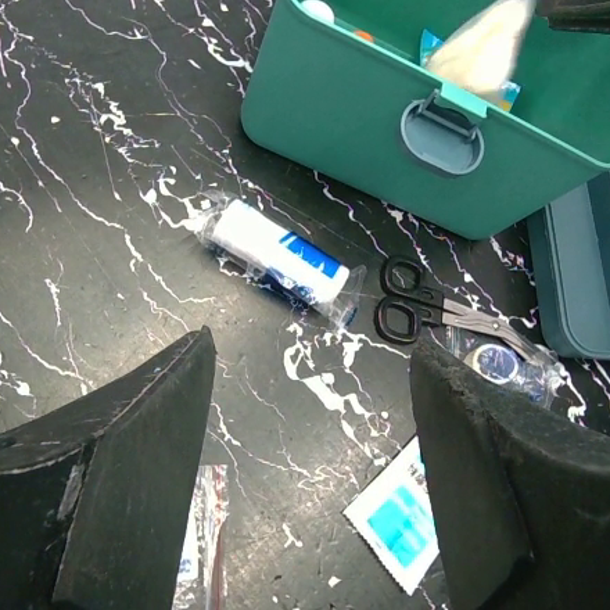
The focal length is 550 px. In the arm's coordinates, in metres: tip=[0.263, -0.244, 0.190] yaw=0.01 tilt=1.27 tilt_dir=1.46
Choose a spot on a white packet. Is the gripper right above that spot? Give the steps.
White packet: at (478, 58)
Where the gripper would land: (201, 421)
Offset right in the image ≈ 0.129 m
Offset up in the image ≈ 0.206 m
Image right, in the arm's axes = (cos(yaw), sin(yaw)) = (cos(0.01), sin(0.01)) = (1.000, 0.010)
Image up, in the arm's axes = (-sin(yaw), cos(yaw)) = (-0.010, 1.000)
Move = offset right × image right + offset up × image up = 0.129 × (1.000, 0.010) + 0.206 × (-0.010, 1.000) = (0.127, 0.207) m
New position = tip + move = (0.263, -0.244) + (0.127, 0.207) = (0.390, -0.037) m
Length of the move = √(0.127² + 0.207²) = 0.243 m
Lined up (within 0.02 m)? 0.243 ≥ 0.02, so no
